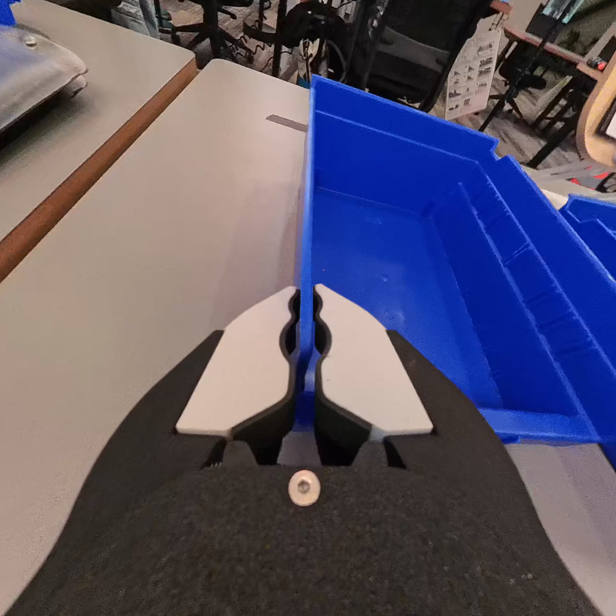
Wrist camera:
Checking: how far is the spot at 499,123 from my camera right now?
3438 millimeters
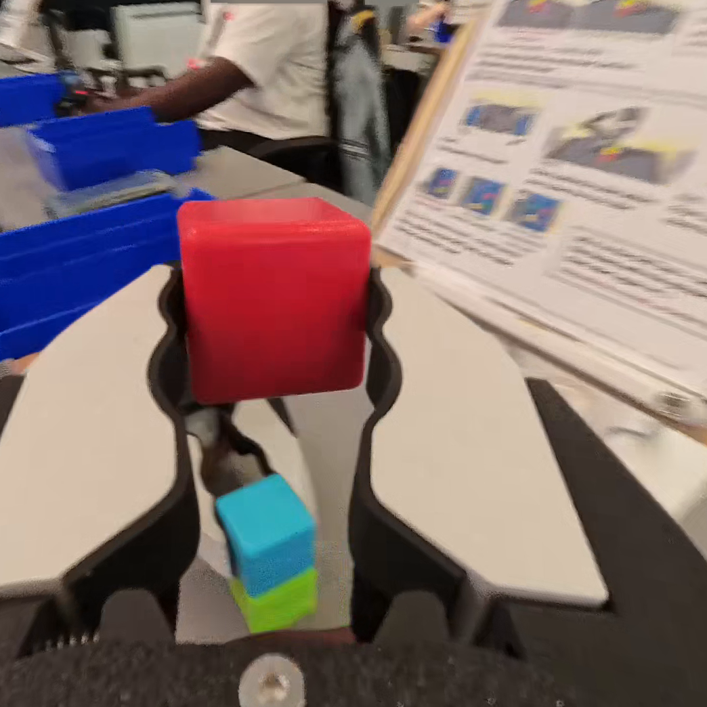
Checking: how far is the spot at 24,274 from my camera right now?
563 millimeters
